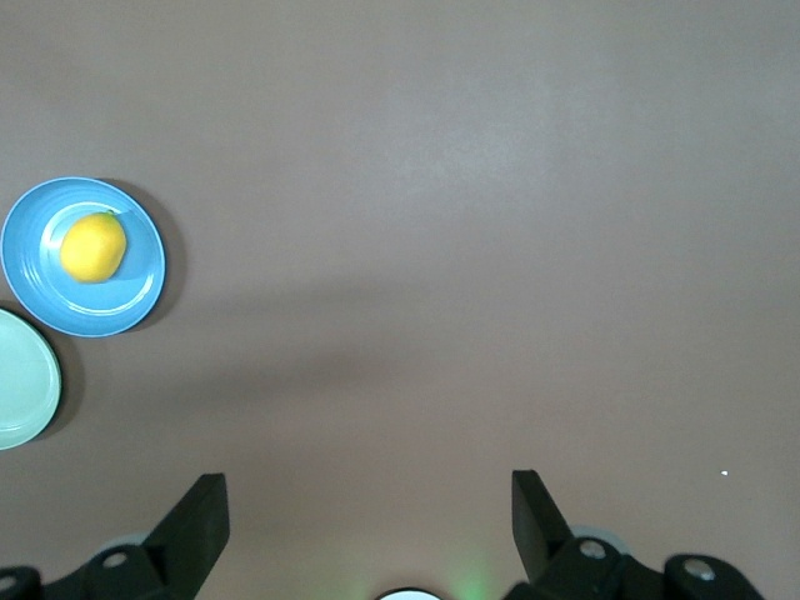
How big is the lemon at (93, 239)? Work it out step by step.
Actual size ≈ 7.9 cm
Opposite edges: (93, 214), (93, 281)
Size in pixels = 281 - 214 = 67 px
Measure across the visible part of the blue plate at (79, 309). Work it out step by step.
Actual size ≈ 19.6 cm
Opposite edges: (82, 178), (82, 335)
Size in pixels = 335 - 178 = 157 px
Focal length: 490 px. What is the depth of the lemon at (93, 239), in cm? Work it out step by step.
Distance from the camera = focal length · actual size / size in pixels = 490 · 7.9 / 67 = 57.8 cm
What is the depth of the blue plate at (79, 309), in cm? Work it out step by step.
Distance from the camera = focal length · actual size / size in pixels = 490 · 19.6 / 157 = 61.2 cm
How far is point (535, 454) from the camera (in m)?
0.677
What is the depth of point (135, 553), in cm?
10.7
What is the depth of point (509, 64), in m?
0.580
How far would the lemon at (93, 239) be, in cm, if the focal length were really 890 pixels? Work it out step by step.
Distance from the camera = focal length · actual size / size in pixels = 890 · 7.9 / 67 = 104.9 cm
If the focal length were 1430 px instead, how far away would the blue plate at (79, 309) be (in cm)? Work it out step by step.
Distance from the camera = focal length · actual size / size in pixels = 1430 · 19.6 / 157 = 178.5 cm
